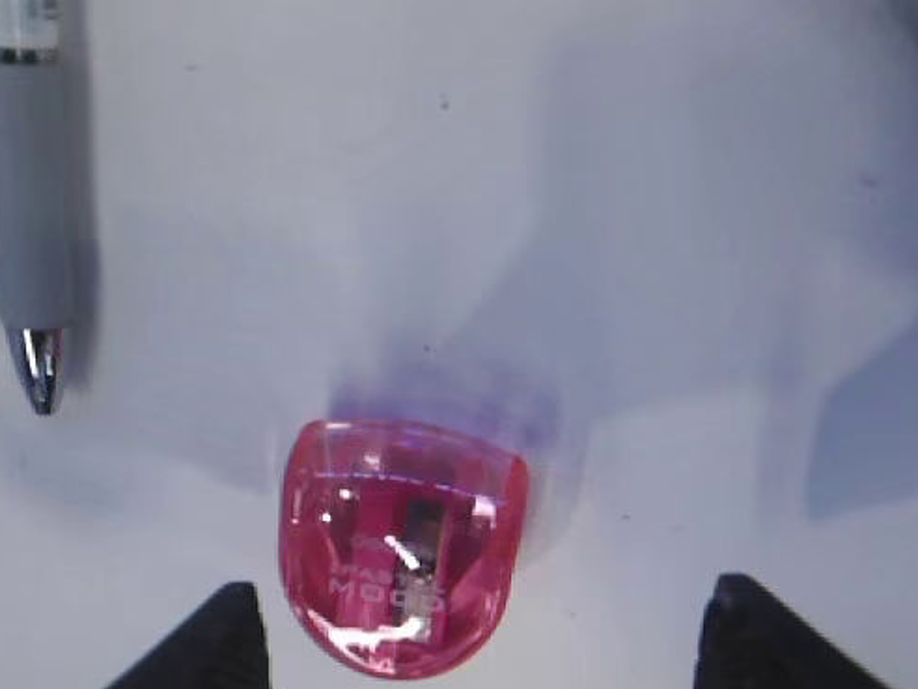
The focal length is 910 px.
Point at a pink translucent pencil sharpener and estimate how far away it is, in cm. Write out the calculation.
Location: (400, 527)
Edge pixels: (367, 672), (420, 424)
Apparent size = sqrt((420 - 367)^2 + (672 - 424)^2) = 254 px
Actual size: about 4.0 cm
Distance = focal length * actual size / apparent size = 910 * 4.0 / 254 = 14.3 cm
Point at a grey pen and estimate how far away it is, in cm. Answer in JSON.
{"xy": [15, 73], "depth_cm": 12.6}
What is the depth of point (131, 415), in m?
0.157
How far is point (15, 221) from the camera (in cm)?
13.5
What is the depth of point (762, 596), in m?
0.110
